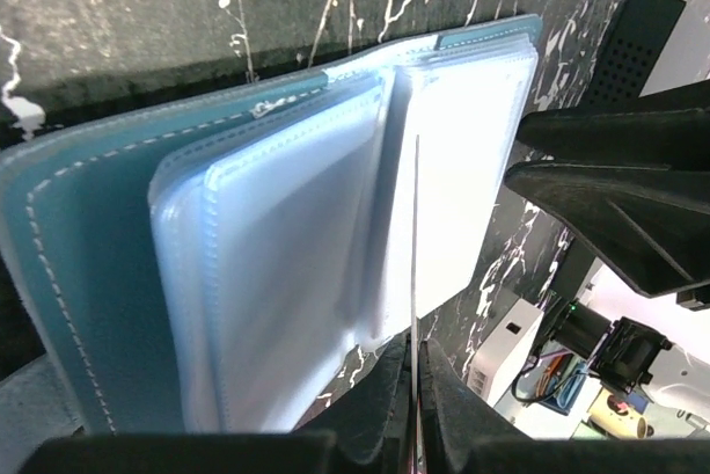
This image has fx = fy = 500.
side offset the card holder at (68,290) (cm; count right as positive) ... -5
